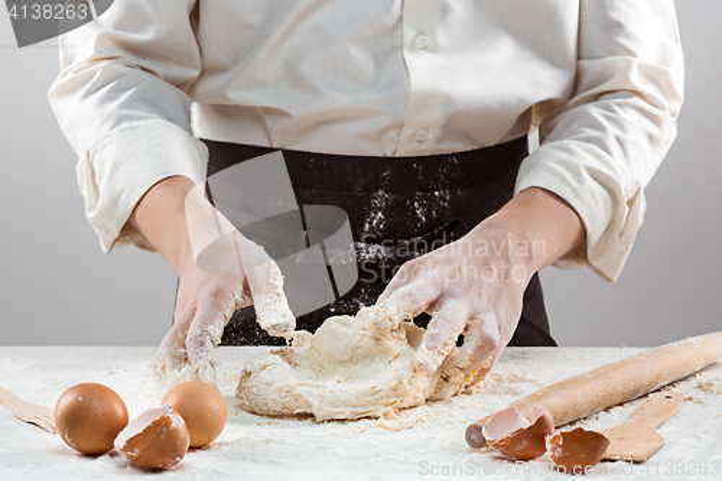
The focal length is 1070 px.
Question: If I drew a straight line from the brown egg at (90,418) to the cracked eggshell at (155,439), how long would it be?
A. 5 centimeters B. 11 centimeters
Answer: A. 5 centimeters

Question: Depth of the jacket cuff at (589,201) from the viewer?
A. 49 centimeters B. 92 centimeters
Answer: B. 92 centimeters

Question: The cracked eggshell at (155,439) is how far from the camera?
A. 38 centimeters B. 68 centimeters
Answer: B. 68 centimeters

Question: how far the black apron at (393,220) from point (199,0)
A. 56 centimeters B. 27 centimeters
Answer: B. 27 centimeters

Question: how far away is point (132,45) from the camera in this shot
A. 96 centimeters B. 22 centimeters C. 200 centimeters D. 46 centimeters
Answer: A. 96 centimeters

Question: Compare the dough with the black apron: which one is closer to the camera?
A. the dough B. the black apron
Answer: A. the dough

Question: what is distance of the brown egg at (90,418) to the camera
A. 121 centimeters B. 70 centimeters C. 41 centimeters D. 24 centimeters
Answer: B. 70 centimeters

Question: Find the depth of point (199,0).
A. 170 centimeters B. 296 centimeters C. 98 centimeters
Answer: C. 98 centimeters

